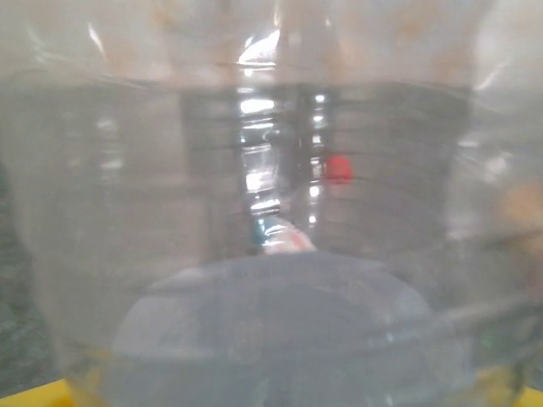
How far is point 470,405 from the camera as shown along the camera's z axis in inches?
2.81

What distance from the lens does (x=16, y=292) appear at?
386mm

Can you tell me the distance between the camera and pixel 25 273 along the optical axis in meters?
0.395

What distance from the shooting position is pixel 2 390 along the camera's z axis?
342 mm
